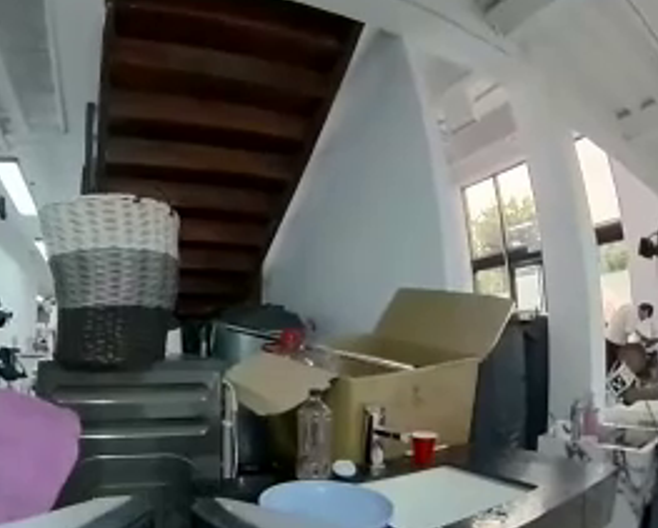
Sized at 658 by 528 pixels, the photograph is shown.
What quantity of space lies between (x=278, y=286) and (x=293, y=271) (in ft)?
0.755

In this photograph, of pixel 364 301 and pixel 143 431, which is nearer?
pixel 143 431

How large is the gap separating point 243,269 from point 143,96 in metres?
1.418

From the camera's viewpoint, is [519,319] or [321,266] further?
[321,266]

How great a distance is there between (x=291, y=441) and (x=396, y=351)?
558 mm

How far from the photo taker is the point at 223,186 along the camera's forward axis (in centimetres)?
236.7

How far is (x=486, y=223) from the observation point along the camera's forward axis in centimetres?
438.2

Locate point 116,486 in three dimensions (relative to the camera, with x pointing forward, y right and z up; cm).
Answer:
(75.4, -50.6, -57.5)

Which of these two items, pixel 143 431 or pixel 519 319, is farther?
pixel 519 319

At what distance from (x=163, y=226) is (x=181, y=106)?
125.6 cm

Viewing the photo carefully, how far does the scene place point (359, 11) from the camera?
5.565ft

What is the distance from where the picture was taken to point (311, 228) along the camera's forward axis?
2.483 meters

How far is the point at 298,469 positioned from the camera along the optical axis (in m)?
0.857

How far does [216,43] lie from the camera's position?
174.0 cm

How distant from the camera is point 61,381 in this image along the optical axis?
0.724m

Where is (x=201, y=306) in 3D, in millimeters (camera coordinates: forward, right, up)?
(2768, -952, -317)

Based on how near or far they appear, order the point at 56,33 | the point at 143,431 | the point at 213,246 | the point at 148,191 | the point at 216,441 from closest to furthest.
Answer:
the point at 143,431
the point at 216,441
the point at 56,33
the point at 148,191
the point at 213,246

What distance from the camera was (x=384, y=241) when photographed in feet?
6.445

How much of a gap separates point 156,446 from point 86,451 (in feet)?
0.610

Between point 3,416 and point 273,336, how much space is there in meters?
1.414

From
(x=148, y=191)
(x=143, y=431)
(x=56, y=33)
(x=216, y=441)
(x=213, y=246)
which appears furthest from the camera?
(x=213, y=246)

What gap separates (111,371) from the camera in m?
0.809

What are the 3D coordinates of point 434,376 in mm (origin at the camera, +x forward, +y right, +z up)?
(1176, 329, -329)
